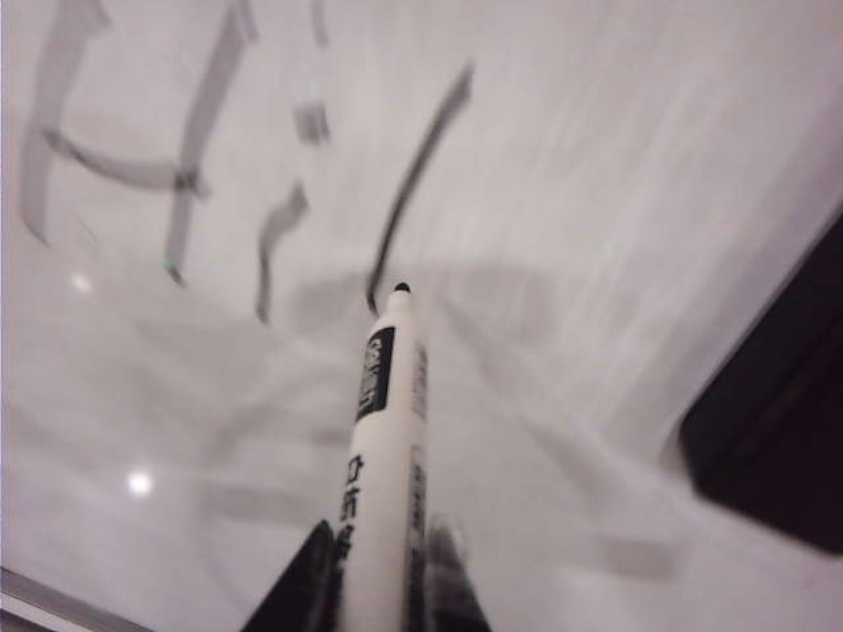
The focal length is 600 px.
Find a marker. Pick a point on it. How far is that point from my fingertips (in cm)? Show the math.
Where the fingertips would meet: at (373, 547), depth ≈ 9.6 cm
Marker: at (378, 576), depth ≈ 8.7 cm
Forward = object depth - fingertip depth = 8.7 - 9.6 = -0.9 cm
Right of the fingertips ≈ 0.2 cm
Down from the fingertips ≈ 0.1 cm
Distance = sqrt(forward^2 + right^2 + down^2) = sqrt((-0.9)^2 + 0.2^2 + 0.1^2) = 0.9 cm
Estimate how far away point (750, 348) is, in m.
0.17
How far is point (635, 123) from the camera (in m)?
0.15
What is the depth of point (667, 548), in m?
0.21
